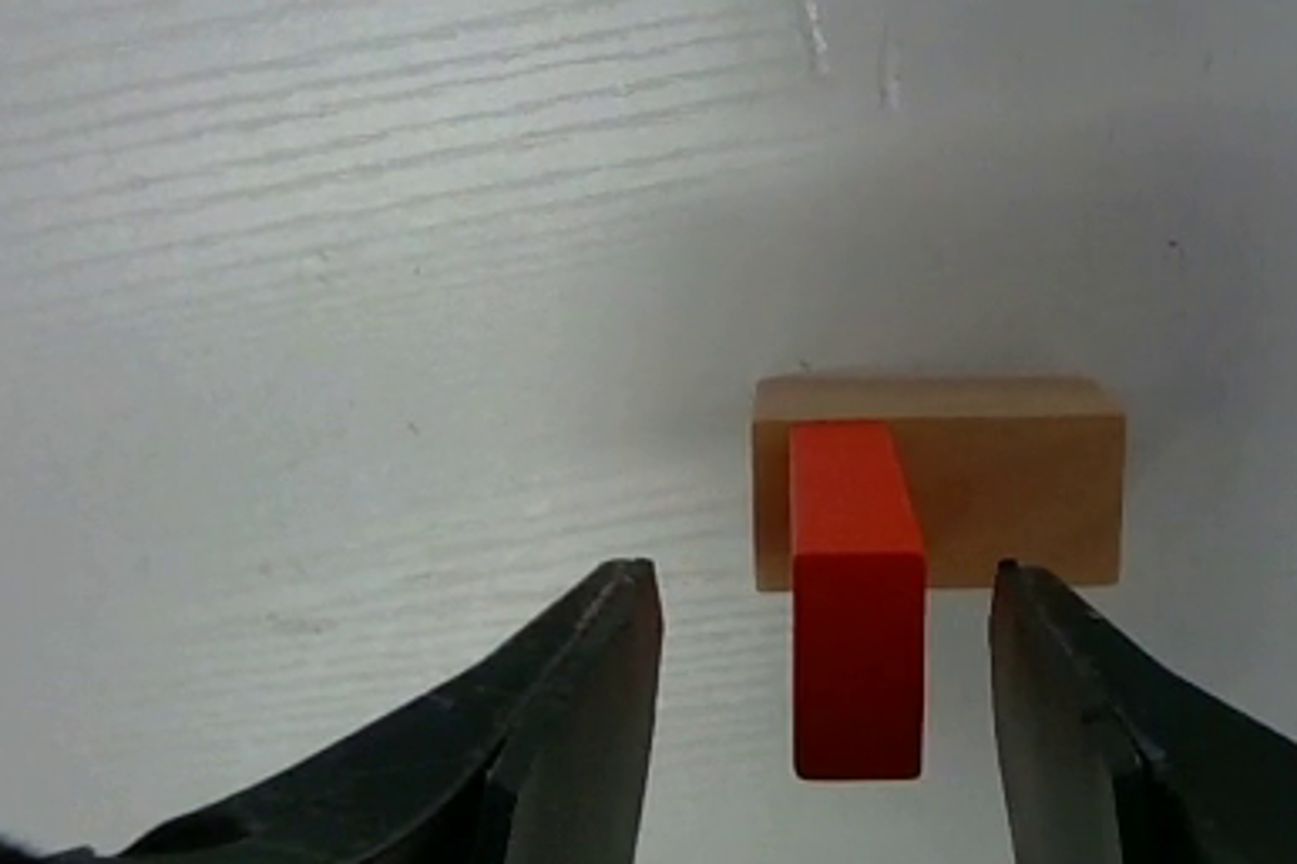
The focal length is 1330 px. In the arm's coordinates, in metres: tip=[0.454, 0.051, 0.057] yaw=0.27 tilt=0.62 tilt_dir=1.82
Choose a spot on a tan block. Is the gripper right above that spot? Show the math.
Tan block: at (1013, 462)
Going straight down, the gripper lands at: (818, 593)
Offset right in the picture: about 0.026 m
Offset up in the picture: about 0.007 m
Picture right, in the arm's axes = (cos(yaw), sin(yaw)) = (cos(0.27), sin(0.27)) = (0.964, 0.267)
Picture up, in the arm's axes = (-sin(yaw), cos(yaw)) = (-0.267, 0.964)
Move = offset right * picture right + offset up * picture up = 0.026 * (0.964, 0.267) + 0.007 * (-0.267, 0.964) = (0.023, 0.014) m
Target = tip + move = (0.454, 0.051) + (0.023, 0.014) = (0.477, 0.065) m
Distance to move = sqrt(0.023^2 + 0.014^2) = 0.027 m
Lined up (within 0.02 m)? 0.027 >= 0.02, so no
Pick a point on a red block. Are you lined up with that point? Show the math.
Red block: at (855, 529)
Going straight down, the gripper lands at: (818, 593)
Offset right in the picture: about 0.004 m
Offset up in the picture: about 0.012 m
Picture right, in the arm's axes = (cos(yaw), sin(yaw)) = (cos(0.27), sin(0.27)) = (0.964, 0.267)
Picture up, in the arm's axes = (-sin(yaw), cos(yaw)) = (-0.267, 0.964)
Move = offset right * picture right + offset up * picture up = 0.004 * (0.964, 0.267) + 0.012 * (-0.267, 0.964) = (0.001, 0.013) m
Target = tip + move = (0.454, 0.051) + (0.001, 0.013) = (0.455, 0.064) m
Distance to move = sqrt(0.001^2 + 0.013^2) = 0.013 m
Lined up (within 0.02 m)? 0.013 < 0.02, so yes
